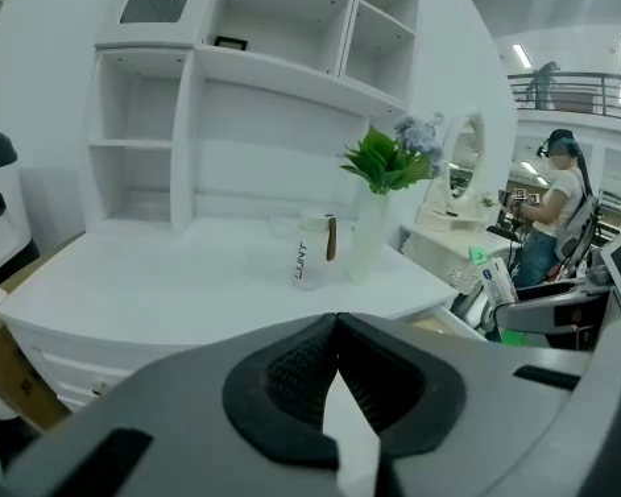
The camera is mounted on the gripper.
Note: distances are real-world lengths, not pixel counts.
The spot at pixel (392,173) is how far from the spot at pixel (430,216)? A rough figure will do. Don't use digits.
Ninety-three centimetres
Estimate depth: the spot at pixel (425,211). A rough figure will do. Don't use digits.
One hundred eight centimetres
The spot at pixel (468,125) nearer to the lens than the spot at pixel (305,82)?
Nope
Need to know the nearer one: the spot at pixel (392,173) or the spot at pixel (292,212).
The spot at pixel (392,173)
